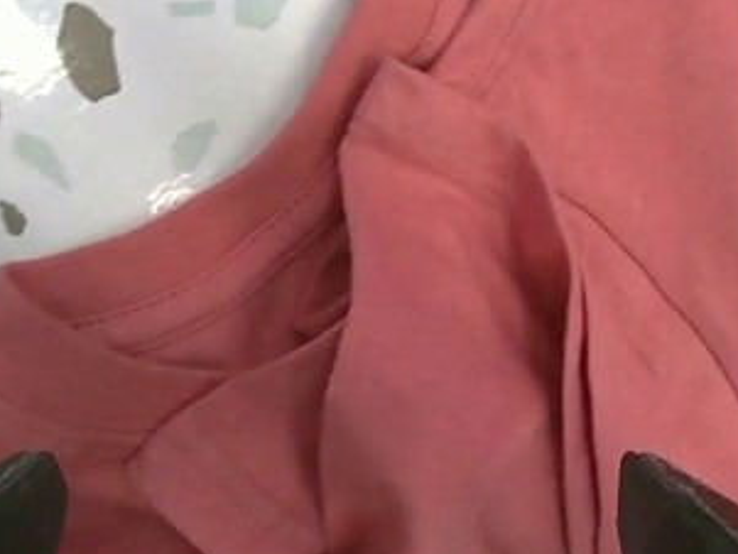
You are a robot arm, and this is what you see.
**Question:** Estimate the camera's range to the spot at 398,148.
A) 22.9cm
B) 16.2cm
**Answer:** A

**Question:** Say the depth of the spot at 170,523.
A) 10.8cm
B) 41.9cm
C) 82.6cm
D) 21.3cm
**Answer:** D

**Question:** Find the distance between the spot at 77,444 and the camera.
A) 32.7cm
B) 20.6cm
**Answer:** B

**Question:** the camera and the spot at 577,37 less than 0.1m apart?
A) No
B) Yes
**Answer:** A

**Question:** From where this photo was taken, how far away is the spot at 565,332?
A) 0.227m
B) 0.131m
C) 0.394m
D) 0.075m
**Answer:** A

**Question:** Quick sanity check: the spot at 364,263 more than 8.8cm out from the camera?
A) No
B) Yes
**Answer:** B

